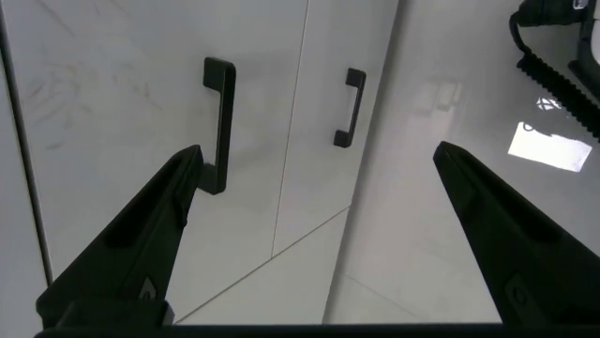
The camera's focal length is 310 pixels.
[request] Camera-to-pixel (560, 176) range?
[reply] That's 17.0 inches.
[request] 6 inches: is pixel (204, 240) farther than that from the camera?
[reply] Yes.
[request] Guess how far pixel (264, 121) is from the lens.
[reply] It's roughly 10.2 inches from the lens.
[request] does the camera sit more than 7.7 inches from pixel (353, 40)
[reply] Yes.
